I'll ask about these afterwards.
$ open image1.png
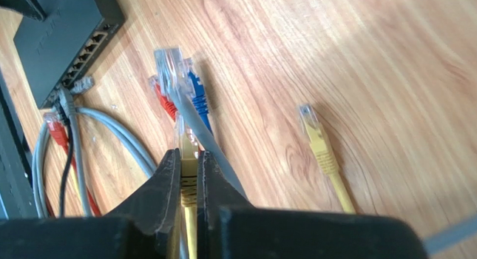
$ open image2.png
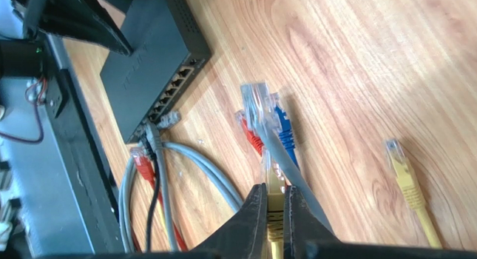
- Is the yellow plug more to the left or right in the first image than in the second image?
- left
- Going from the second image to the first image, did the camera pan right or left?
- right
